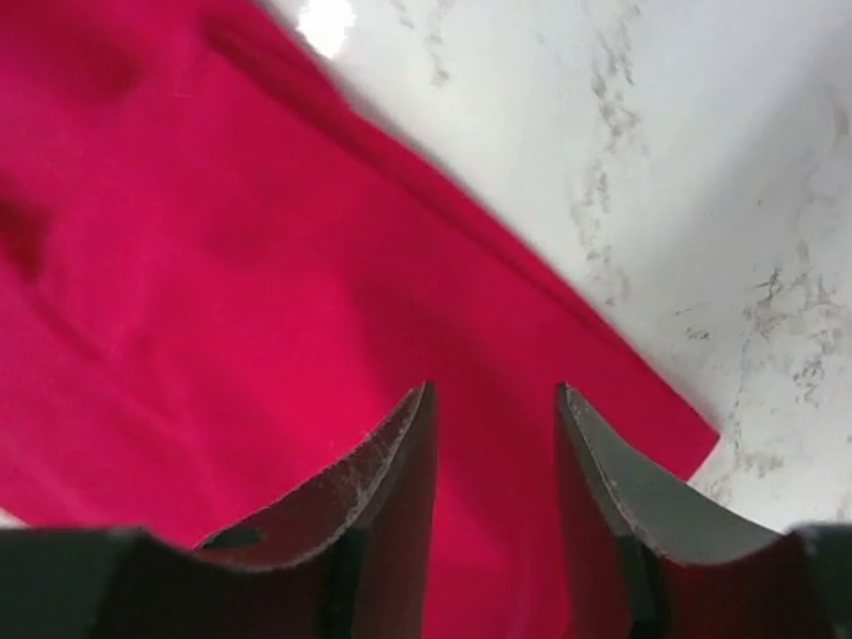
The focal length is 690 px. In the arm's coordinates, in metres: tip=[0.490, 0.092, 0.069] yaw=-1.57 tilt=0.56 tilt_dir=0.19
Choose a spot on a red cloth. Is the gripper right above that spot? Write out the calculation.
Red cloth: pixel (201, 274)
Going straight down, the gripper lands at: (516, 323)
Offset right in the image ~ -0.097 m
Offset up in the image ~ 0.012 m
Image right, in the arm's axes = (cos(yaw), sin(yaw)) = (cos(-1.57), sin(-1.57)) = (0.001, -1.000)
Image up, in the arm's axes = (-sin(yaw), cos(yaw)) = (1.000, 0.001)
Move = offset right * image right + offset up * image up = -0.097 * (0.001, -1.000) + 0.012 * (1.000, 0.001) = (0.012, 0.097) m
Goal = tip + move = (0.490, 0.092) + (0.012, 0.097) = (0.502, 0.189) m
Length of the move = sqrt(0.012**2 + 0.097**2) = 0.098 m
Lined up (within 0.02 m)? 0.098 >= 0.02, so no
